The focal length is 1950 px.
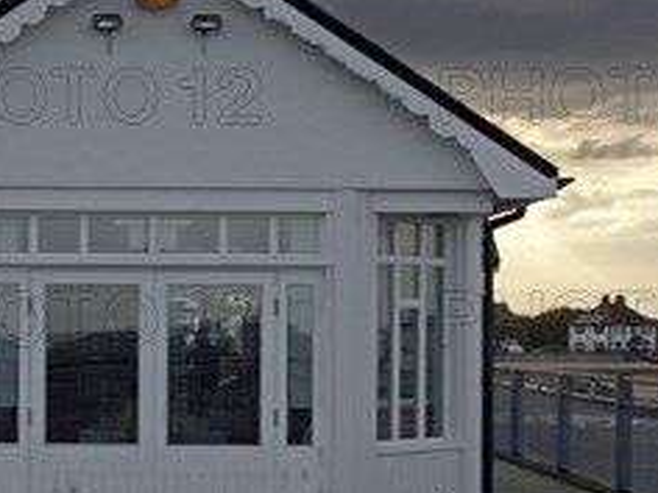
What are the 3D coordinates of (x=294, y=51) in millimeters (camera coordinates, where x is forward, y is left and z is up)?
(14217, 253, 1424)

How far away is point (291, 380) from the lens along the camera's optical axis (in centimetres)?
1421

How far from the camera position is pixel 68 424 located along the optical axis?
14003mm

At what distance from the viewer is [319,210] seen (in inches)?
557

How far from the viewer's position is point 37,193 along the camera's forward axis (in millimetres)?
13880

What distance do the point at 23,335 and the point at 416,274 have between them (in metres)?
2.98

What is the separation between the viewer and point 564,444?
23.4 meters

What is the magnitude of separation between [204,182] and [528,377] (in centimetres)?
1289

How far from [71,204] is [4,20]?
4.59 ft

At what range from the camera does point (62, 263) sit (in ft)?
45.4

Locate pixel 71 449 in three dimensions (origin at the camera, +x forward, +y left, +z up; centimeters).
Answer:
(1397, 185, -146)

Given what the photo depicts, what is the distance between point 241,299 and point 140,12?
220cm

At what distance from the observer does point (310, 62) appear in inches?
560

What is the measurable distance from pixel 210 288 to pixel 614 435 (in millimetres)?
8407

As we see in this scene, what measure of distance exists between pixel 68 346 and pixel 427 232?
9.34ft

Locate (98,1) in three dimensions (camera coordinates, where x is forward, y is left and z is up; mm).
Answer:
(13913, 1651, 1767)

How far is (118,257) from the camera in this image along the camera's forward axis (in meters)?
13.9

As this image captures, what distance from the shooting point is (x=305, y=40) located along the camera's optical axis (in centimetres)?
1401
